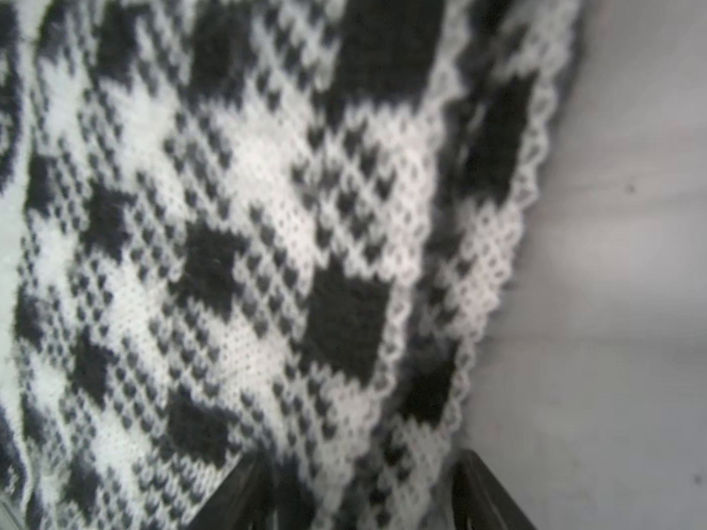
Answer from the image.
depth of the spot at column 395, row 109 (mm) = 62
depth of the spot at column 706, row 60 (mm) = 70
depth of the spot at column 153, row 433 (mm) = 111
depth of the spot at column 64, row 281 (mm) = 129
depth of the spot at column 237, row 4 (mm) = 76
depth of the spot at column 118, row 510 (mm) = 125
